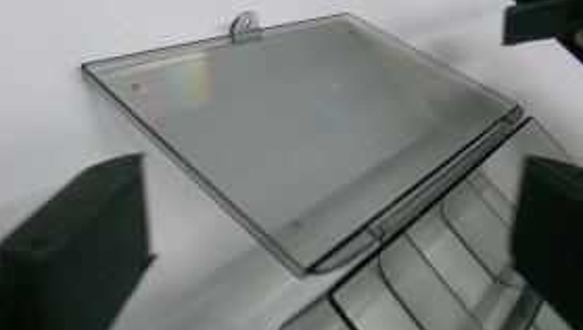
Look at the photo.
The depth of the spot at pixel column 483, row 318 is 207 millimeters.
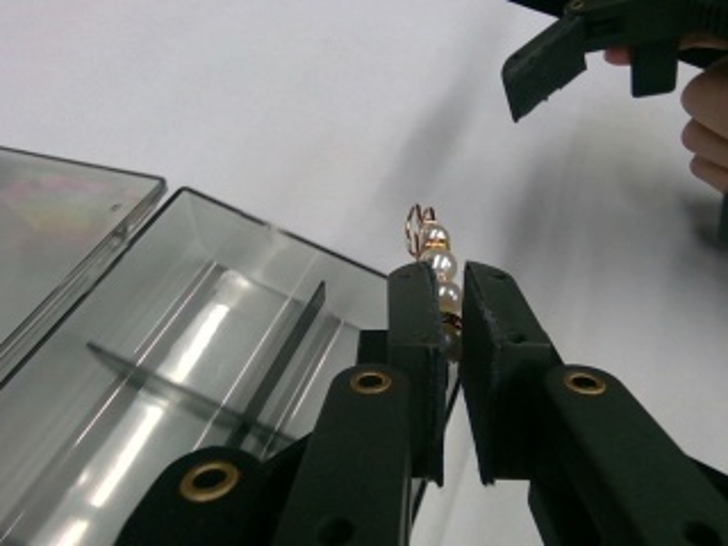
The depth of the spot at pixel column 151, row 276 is 201 millimeters.
